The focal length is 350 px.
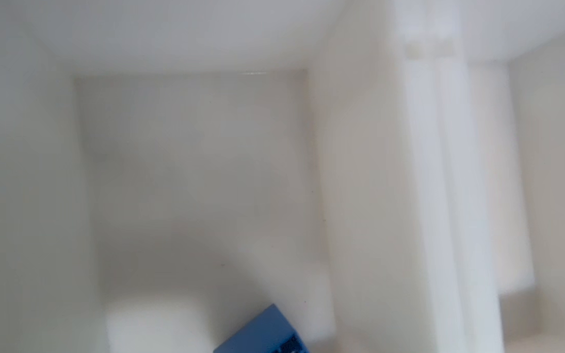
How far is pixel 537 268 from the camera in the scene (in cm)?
18.1

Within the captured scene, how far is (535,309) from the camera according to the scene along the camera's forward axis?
0.180 m

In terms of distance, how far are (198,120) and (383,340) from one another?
11.3 centimetres

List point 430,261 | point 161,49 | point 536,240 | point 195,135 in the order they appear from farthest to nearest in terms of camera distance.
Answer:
point 536,240
point 195,135
point 161,49
point 430,261

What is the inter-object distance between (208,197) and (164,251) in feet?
0.093

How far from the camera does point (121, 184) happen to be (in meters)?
0.149

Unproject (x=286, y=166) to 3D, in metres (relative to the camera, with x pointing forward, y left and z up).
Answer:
(0.163, -0.002, 0.004)

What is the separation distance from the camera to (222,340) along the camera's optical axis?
14.9cm

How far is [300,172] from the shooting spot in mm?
164

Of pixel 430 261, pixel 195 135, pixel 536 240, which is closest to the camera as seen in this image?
pixel 430 261

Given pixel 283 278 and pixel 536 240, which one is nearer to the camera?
pixel 283 278

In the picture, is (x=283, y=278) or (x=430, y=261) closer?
(x=430, y=261)

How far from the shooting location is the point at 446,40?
97 mm

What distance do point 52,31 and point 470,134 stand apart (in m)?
0.129

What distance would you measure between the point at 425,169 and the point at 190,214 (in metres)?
0.101

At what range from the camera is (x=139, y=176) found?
15.1 centimetres

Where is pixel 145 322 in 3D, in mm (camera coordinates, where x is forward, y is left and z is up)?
(145, 57, -57)

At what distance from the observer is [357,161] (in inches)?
4.84

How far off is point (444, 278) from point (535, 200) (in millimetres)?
136

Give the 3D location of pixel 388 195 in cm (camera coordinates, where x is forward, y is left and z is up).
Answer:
(10.4, -3.2, -0.6)

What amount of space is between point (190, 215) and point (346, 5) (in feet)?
0.323

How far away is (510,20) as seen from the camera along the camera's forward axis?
0.143 m

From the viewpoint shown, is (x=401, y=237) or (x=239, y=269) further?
(x=239, y=269)
